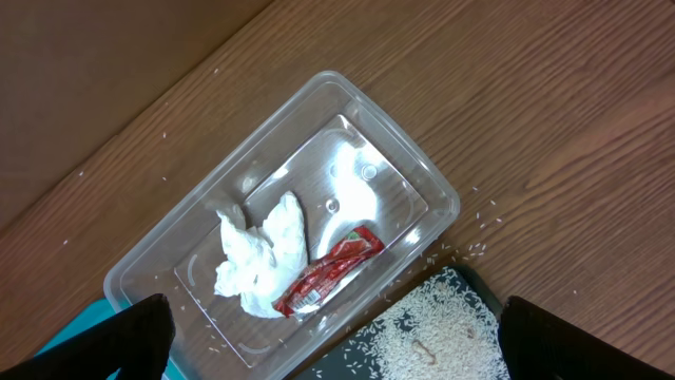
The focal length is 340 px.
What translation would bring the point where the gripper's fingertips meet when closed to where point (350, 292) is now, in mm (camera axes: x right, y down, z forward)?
(19, 86, 301)

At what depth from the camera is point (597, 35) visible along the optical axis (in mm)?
404

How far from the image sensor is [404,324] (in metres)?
0.38

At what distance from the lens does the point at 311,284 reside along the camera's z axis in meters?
0.37

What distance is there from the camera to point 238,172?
35.4cm

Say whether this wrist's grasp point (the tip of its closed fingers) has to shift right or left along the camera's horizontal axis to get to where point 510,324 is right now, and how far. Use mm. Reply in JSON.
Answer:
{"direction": "right", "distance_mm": 46}

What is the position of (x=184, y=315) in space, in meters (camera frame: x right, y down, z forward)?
(-0.188, 0.159, 0.425)

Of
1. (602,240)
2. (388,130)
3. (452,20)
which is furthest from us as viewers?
(452,20)

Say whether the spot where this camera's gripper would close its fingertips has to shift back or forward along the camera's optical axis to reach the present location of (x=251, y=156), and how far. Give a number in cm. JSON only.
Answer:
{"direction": "forward", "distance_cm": 25.3}

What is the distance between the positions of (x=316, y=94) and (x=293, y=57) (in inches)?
5.28

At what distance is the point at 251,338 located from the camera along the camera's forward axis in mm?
410

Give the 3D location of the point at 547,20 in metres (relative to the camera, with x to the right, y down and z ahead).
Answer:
(0.260, -0.204, 0.412)

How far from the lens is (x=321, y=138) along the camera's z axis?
0.42 metres

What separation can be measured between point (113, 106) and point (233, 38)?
0.17 m

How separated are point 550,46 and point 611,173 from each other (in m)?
0.17

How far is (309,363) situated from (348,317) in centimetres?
13.1

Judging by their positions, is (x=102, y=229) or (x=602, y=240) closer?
(x=602, y=240)

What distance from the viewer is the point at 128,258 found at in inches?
13.19

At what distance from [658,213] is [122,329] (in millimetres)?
508

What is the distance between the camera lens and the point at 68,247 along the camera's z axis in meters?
0.46

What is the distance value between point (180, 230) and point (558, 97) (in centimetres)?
45.8

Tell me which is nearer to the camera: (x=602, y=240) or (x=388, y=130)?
(x=388, y=130)

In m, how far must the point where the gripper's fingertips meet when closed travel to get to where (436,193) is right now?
0.25

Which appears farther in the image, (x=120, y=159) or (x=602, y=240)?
(x=120, y=159)

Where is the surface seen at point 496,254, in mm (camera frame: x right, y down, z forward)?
(187, 77, 393)

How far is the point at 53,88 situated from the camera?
0.34 meters

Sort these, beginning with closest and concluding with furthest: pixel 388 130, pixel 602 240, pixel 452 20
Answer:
pixel 388 130 < pixel 602 240 < pixel 452 20
